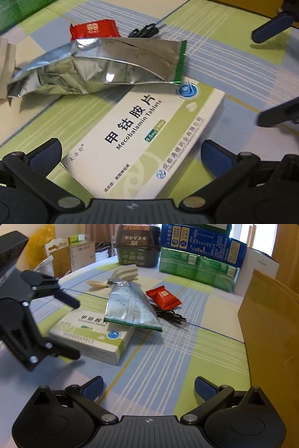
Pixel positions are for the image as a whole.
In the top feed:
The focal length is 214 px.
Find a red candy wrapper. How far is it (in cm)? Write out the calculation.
Location: (95, 28)
Edge pixels: (69, 31), (117, 27)
Apparent size = sqrt((117 - 69)^2 + (31 - 27)^2) = 48 px
True size ≈ 6.2 cm
Distance = focal length * true size / apparent size = 214 * 6.2 / 48 = 27.6 cm
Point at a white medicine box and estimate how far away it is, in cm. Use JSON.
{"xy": [144, 136], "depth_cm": 13.9}
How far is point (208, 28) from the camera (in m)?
0.264
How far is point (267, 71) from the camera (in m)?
0.197
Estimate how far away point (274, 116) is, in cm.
14.2
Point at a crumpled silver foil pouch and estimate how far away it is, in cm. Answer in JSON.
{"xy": [102, 67], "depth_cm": 16.3}
